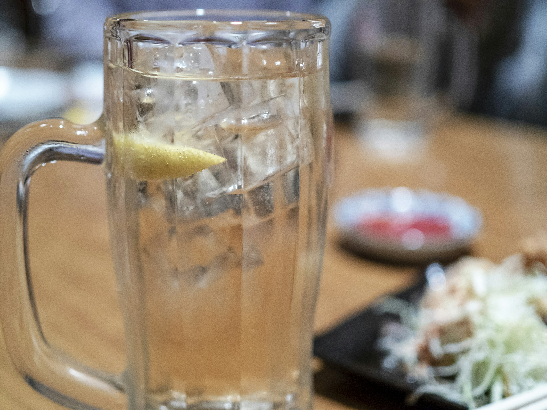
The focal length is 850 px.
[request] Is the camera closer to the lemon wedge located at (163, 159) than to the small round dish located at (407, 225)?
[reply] yes
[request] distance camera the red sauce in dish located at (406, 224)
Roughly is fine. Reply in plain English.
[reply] I'd estimate 0.58 meters.
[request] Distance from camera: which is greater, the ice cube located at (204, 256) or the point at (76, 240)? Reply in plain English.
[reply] The point at (76, 240) is the farther one.
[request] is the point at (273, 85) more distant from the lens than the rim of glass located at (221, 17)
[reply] no
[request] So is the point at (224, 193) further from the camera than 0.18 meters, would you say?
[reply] yes
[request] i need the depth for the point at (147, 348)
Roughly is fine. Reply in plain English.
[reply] It's roughly 0.32 meters from the lens.
